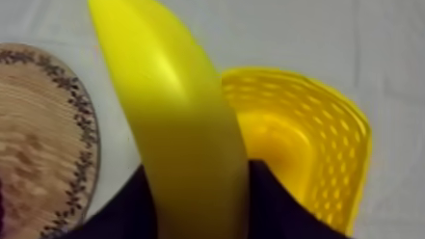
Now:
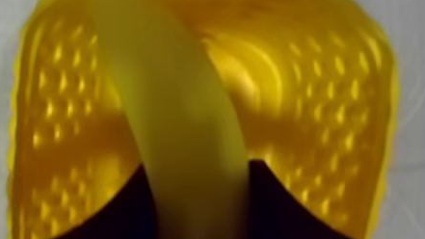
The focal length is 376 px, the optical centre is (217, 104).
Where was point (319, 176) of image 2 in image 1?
[331, 203]
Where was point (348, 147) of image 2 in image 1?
[348, 183]
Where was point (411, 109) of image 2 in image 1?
[394, 184]
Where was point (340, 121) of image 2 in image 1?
[345, 171]
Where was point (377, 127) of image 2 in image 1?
[363, 168]
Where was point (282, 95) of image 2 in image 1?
[313, 163]
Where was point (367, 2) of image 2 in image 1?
[371, 115]
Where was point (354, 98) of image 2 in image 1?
[353, 157]
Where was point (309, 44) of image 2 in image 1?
[332, 130]
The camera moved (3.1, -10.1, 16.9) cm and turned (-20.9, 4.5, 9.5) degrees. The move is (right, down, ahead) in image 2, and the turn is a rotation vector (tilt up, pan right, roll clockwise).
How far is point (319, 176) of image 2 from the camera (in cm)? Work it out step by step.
In image 1: (331, 203)
Lens distortion: too large to triangulate
Depth by eye ≈ 22.8 cm
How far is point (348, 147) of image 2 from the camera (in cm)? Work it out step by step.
In image 1: (348, 183)
Lens distortion: too large to triangulate
Depth by eye ≈ 20.7 cm
